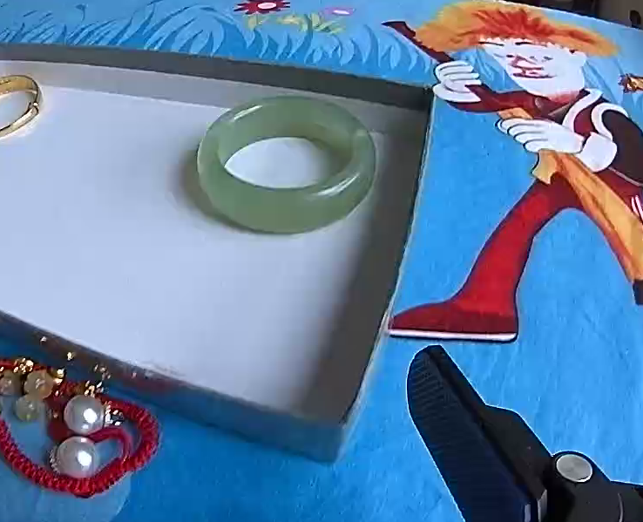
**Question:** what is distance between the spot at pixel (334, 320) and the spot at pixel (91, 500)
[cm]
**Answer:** 10.3 cm

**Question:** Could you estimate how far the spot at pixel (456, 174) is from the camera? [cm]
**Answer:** 24.9 cm

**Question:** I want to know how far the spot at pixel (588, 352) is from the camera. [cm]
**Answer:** 18.7 cm

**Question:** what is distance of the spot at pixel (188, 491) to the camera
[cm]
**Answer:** 15.2 cm

